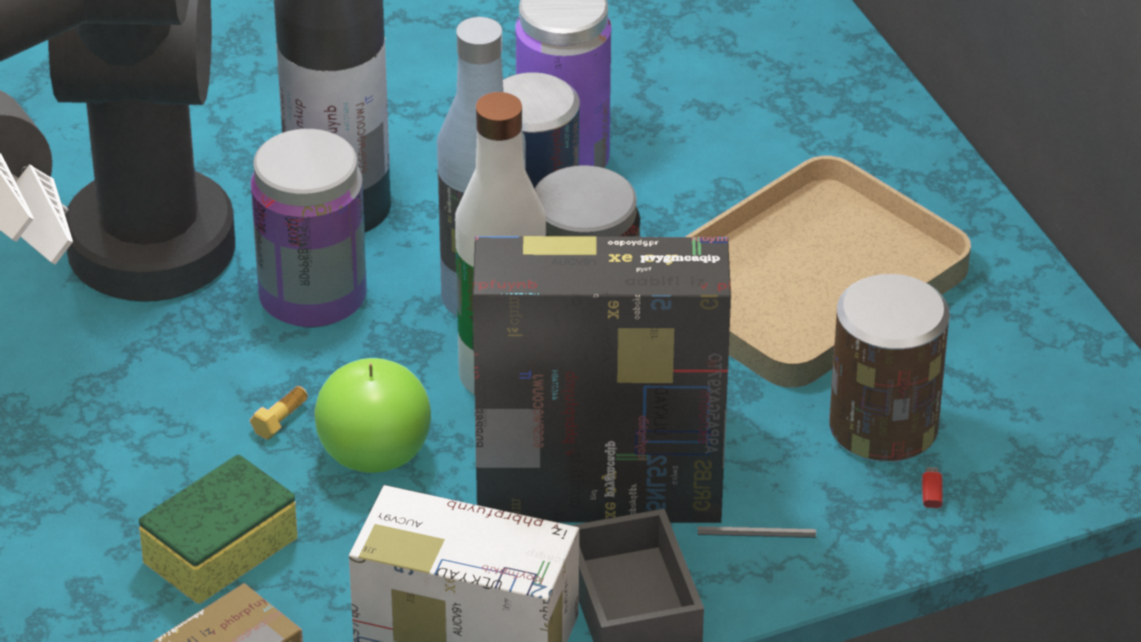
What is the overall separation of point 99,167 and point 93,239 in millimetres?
60

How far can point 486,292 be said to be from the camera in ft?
7.358

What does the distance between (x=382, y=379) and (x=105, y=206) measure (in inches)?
10.99

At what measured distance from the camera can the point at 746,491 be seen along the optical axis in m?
2.395

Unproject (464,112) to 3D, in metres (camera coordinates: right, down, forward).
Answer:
(-0.071, -0.140, 2.421)

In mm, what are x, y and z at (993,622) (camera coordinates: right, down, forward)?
(352, 251, 2998)

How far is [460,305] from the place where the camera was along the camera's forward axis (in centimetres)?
242.7

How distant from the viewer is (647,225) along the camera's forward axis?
102.52 inches

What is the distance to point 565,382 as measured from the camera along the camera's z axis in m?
2.289

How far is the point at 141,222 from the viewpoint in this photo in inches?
99.12

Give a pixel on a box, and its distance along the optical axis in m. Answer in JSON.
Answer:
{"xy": [601, 375], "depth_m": 2.286}

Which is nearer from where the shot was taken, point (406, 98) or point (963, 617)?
point (406, 98)

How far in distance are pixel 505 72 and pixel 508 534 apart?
1.929 ft

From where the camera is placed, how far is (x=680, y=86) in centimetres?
272.8

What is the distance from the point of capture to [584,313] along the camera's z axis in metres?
2.251

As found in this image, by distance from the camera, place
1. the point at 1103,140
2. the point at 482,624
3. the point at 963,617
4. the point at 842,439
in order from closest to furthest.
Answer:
1. the point at 482,624
2. the point at 842,439
3. the point at 1103,140
4. the point at 963,617

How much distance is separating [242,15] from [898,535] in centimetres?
74.1

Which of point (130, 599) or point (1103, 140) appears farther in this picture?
point (1103, 140)
